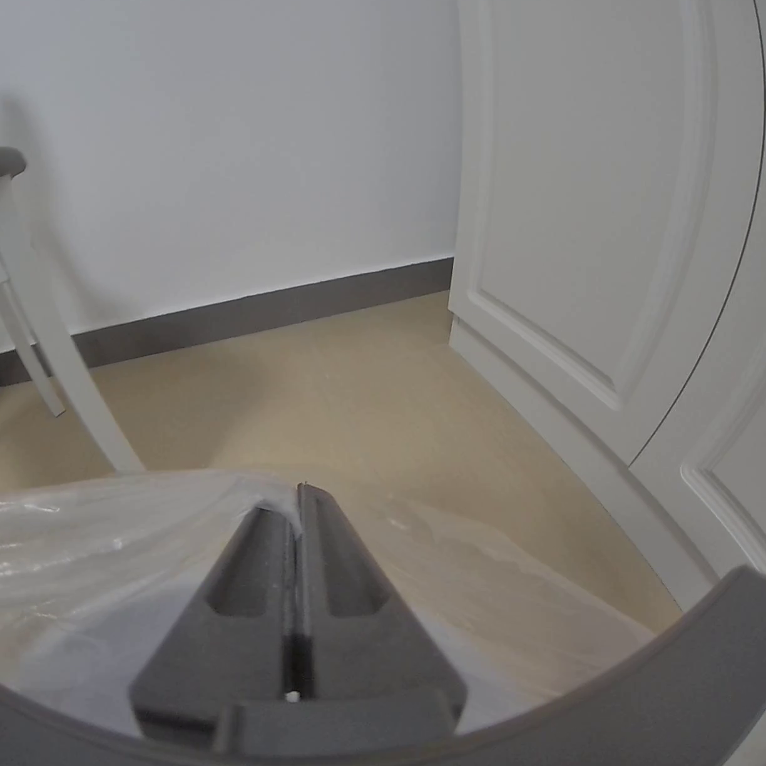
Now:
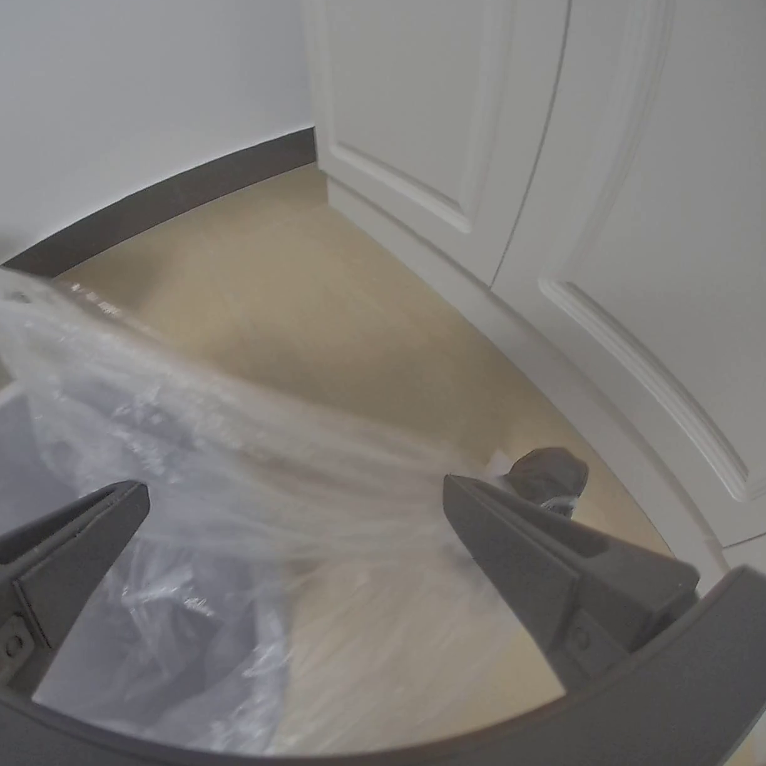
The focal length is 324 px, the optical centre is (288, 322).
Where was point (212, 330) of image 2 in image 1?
[326, 466]
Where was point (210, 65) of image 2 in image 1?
[353, 186]
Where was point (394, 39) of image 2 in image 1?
[571, 206]
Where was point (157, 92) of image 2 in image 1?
[299, 203]
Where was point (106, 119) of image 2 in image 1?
[245, 217]
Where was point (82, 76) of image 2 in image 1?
[232, 170]
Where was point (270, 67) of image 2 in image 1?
[407, 198]
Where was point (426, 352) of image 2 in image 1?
[551, 524]
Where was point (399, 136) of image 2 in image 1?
[557, 301]
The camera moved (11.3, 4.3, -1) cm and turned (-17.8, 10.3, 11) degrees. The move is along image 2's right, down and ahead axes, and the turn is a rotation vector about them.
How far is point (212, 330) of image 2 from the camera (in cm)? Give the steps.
Match in image 1: (326, 466)
Lens distortion: too large to triangulate
Depth ≈ 49.0 cm
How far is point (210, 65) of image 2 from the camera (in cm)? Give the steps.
Match in image 1: (353, 186)
Lens distortion: too large to triangulate
Depth ≈ 53.8 cm
